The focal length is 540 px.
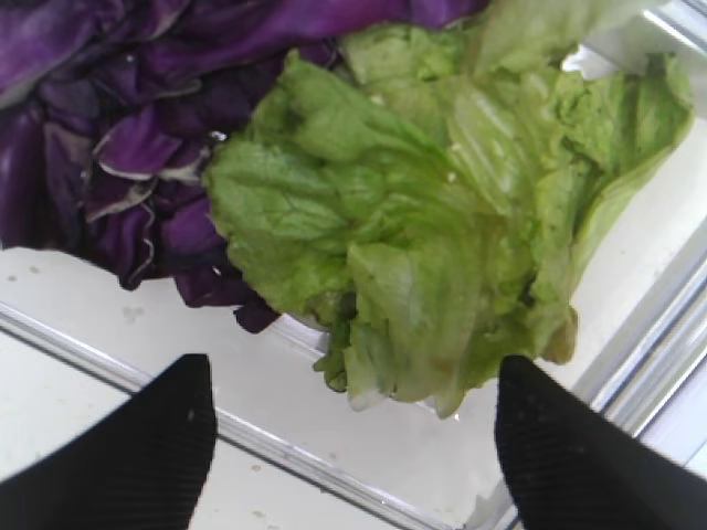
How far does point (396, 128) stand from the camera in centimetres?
12.8

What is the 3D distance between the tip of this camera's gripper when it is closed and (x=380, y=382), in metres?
0.04

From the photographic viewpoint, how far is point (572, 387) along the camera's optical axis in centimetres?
18.5

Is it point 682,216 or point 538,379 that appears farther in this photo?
point 682,216

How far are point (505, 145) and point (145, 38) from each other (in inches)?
3.81

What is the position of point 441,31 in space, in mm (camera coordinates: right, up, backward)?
(22, 56, -140)

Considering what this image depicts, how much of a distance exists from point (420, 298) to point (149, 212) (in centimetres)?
8.1

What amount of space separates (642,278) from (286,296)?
112mm

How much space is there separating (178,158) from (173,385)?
75 mm

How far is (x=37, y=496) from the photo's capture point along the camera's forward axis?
0.07 meters

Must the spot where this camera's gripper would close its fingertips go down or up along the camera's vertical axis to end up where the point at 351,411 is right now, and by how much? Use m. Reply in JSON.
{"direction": "down", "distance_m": 0.024}

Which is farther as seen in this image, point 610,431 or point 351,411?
point 351,411

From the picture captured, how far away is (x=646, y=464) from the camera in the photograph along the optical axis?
0.251 ft

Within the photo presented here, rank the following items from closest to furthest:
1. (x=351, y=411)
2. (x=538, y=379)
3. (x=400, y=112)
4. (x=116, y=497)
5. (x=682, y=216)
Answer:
(x=116, y=497) → (x=538, y=379) → (x=400, y=112) → (x=682, y=216) → (x=351, y=411)

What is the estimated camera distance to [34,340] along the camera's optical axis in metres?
0.18

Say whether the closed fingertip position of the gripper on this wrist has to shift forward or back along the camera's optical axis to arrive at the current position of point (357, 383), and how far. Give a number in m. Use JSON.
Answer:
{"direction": "forward", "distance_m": 0.036}

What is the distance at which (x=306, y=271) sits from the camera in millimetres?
153

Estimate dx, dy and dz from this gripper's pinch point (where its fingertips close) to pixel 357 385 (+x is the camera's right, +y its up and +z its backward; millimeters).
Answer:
(0, -7, -37)

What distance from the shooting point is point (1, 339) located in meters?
0.18

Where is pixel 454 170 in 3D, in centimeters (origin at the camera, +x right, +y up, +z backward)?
(2.5, 2.0, -14.0)

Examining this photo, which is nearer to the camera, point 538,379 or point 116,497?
point 116,497

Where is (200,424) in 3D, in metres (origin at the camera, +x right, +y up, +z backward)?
(-0.031, -0.035, -0.108)

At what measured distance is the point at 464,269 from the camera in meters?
0.14

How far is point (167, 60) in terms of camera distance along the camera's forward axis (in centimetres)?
13.7

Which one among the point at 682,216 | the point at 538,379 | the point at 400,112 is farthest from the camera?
the point at 682,216

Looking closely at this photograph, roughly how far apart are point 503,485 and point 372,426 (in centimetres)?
5.3

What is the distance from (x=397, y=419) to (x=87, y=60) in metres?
0.15
